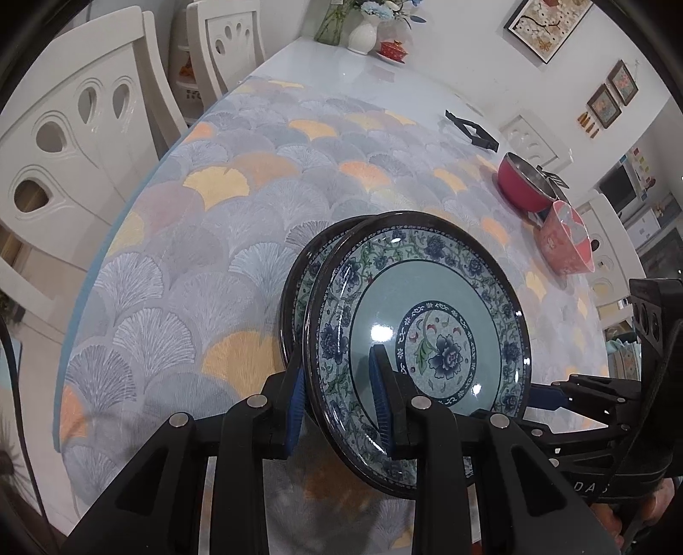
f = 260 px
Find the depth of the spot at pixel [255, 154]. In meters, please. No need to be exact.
The spot at pixel [255, 154] has a depth from the camera of 0.21 m.
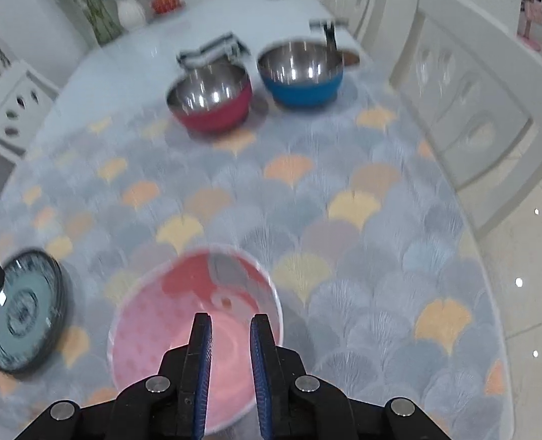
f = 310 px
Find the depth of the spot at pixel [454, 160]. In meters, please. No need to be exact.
The spot at pixel [454, 160] has a depth from the camera of 0.39 m.
